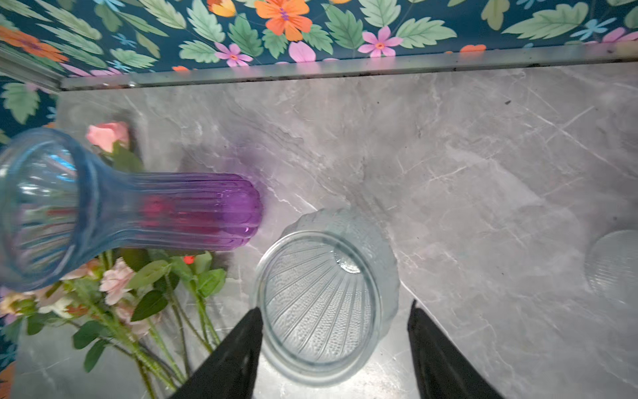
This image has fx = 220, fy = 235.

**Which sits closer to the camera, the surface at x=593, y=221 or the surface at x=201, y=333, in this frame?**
the surface at x=593, y=221

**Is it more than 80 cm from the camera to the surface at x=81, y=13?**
no

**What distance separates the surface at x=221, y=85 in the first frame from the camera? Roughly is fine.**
39 cm

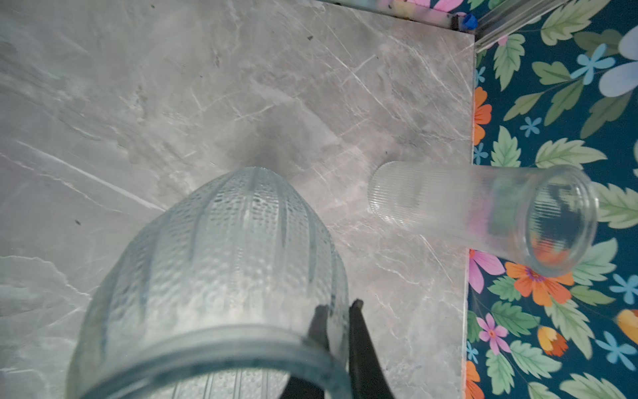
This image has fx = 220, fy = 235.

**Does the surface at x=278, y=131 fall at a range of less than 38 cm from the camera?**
yes

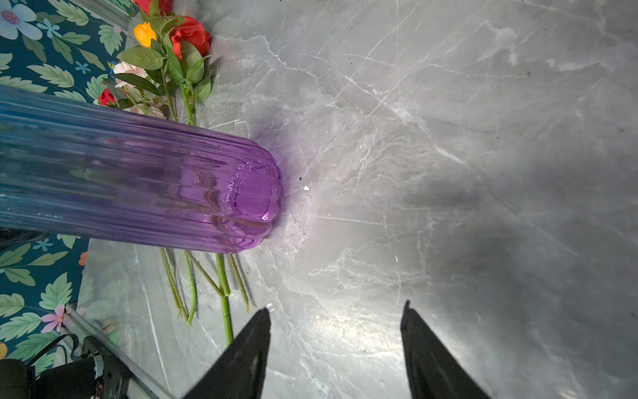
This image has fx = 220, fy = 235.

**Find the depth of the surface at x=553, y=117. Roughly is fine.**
13 cm

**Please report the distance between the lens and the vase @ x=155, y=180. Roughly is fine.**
15 cm

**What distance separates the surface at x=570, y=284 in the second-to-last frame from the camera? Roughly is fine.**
30 cm

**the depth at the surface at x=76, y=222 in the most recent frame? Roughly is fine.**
14 cm

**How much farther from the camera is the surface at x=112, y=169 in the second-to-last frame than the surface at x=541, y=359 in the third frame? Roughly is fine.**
12 cm

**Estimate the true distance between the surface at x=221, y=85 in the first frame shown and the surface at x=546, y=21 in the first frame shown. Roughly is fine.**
47 cm

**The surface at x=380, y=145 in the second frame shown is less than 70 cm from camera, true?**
yes

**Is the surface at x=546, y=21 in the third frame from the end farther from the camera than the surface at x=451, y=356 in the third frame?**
yes

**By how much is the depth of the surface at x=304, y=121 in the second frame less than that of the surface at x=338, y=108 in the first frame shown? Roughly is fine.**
5 cm

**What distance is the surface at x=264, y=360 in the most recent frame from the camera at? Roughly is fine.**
9 cm

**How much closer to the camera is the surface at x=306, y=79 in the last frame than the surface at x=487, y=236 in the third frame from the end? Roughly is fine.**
5 cm

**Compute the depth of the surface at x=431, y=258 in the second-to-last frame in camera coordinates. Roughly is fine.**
36 cm

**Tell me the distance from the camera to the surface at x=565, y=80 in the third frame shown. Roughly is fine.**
13 cm

